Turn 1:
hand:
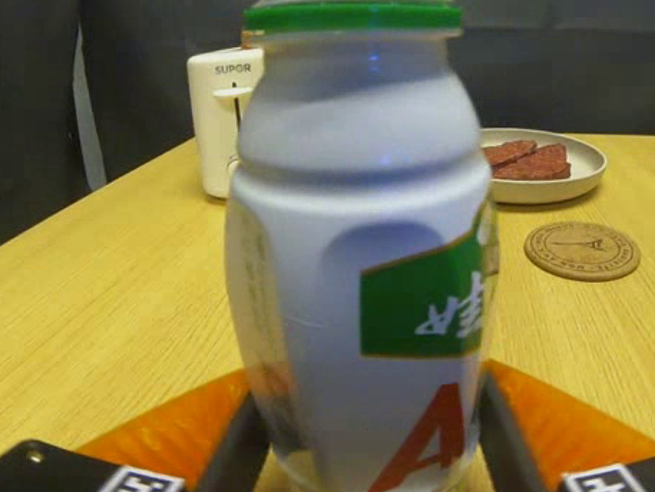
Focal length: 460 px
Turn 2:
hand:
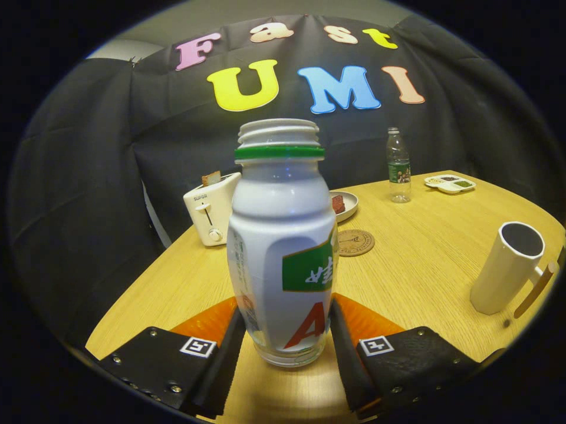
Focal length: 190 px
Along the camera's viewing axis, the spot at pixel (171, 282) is 30 cm out.
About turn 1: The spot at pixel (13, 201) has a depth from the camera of 67 cm.
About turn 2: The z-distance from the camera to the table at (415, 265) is 21 cm.
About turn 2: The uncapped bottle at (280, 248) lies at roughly 8 cm from the camera.
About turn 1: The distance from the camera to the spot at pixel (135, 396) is 21 cm.
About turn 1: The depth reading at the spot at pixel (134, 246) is 36 cm.
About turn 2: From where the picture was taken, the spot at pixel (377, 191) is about 59 cm away.
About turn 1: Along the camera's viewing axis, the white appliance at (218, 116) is 38 cm out.
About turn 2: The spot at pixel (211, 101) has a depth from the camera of 65 cm.
